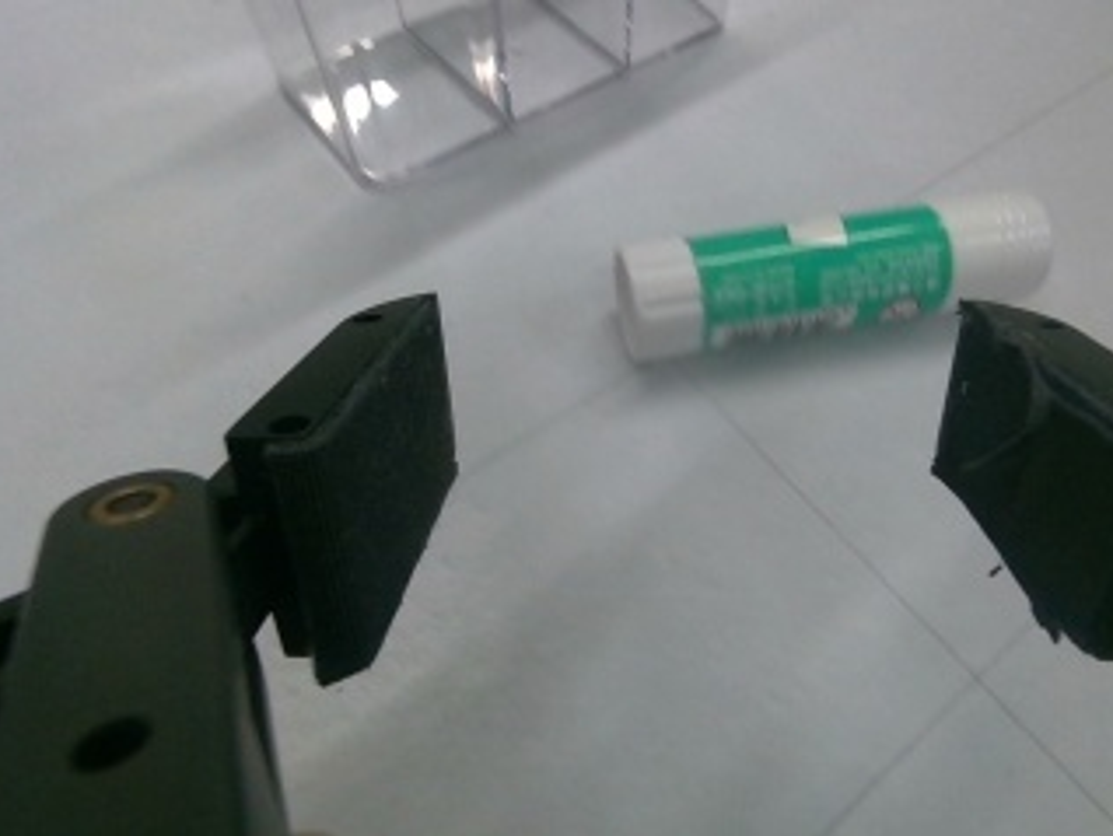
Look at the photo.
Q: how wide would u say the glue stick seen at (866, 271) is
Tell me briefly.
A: 2.5 cm
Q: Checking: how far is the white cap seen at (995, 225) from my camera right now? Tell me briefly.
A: 16.8 cm, roughly.
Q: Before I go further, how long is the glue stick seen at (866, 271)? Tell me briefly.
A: It comes to about 9.7 cm.
